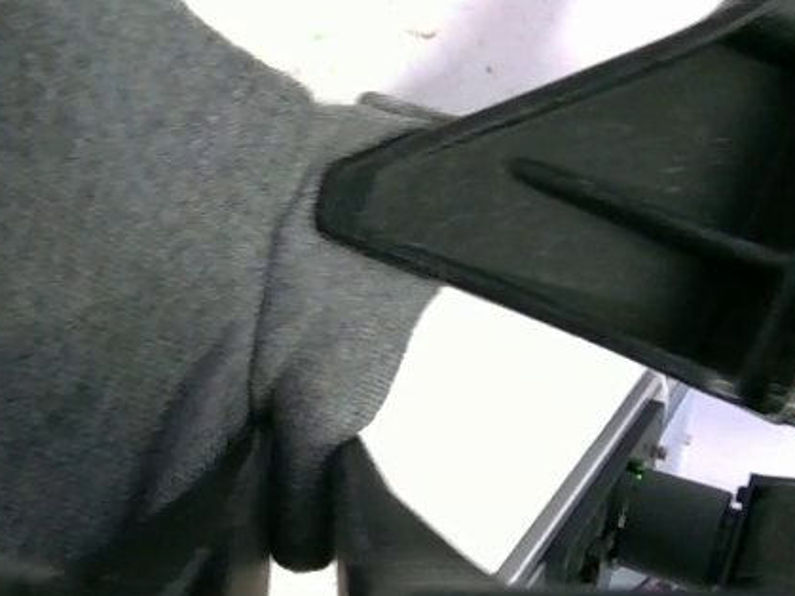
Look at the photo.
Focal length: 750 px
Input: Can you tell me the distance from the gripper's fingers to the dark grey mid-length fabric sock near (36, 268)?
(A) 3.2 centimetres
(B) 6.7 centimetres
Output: (B) 6.7 centimetres
